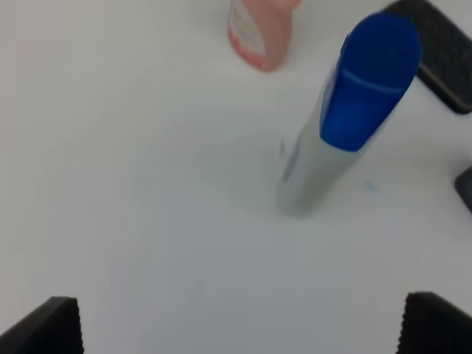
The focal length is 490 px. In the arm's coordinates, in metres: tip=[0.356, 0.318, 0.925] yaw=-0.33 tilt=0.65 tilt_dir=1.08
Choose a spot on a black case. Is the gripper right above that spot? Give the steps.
Black case: at (442, 49)
Spot straight below the gripper: (196, 311)
Gap right in the picture: about 0.189 m
Gap up in the picture: about 0.197 m
Picture right, in the arm's axes = (cos(yaw), sin(yaw)) = (cos(-0.33), sin(-0.33)) = (0.946, -0.324)
Picture up, in the arm's axes = (-sin(yaw), cos(yaw)) = (0.324, 0.946)
Move = gap right * picture right + gap up * picture up = 0.189 * (0.946, -0.324) + 0.197 * (0.324, 0.946) = (0.243, 0.125) m
New position = tip + move = (0.356, 0.318) + (0.243, 0.125) = (0.599, 0.443) m
Distance to move = sqrt(0.243^2 + 0.125^2) = 0.273 m
Lined up (within 0.02 m)? 0.273 >= 0.02, so no
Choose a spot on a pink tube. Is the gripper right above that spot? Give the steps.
Pink tube: at (259, 30)
Spot straight below the gripper: (196, 311)
Gap right in the picture: about 0.042 m
Gap up in the picture: about 0.194 m
Picture right, in the arm's axes = (cos(yaw), sin(yaw)) = (cos(-0.33), sin(-0.33)) = (0.946, -0.324)
Picture up, in the arm's axes = (-sin(yaw), cos(yaw)) = (0.324, 0.946)
Move = gap right * picture right + gap up * picture up = 0.042 * (0.946, -0.324) + 0.194 * (0.324, 0.946) = (0.103, 0.170) m
New position = tip + move = (0.356, 0.318) + (0.103, 0.170) = (0.459, 0.488) m
Distance to move = sqrt(0.103^2 + 0.170^2) = 0.199 m
Lined up (within 0.02 m)? 0.199 >= 0.02, so no
